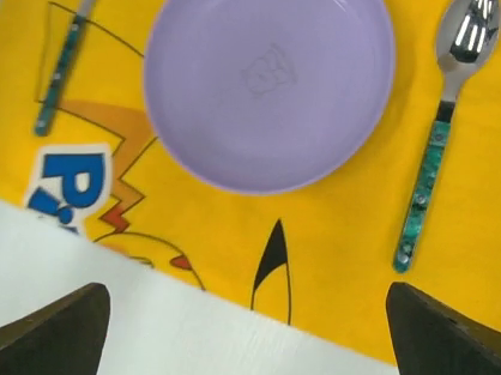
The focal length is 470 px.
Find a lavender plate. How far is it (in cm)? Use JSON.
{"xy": [271, 55], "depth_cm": 38.4}
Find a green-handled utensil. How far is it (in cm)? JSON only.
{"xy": [468, 34], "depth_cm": 34.4}
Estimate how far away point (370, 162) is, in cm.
36.4
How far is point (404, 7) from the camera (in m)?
0.361
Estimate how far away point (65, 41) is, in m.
0.435
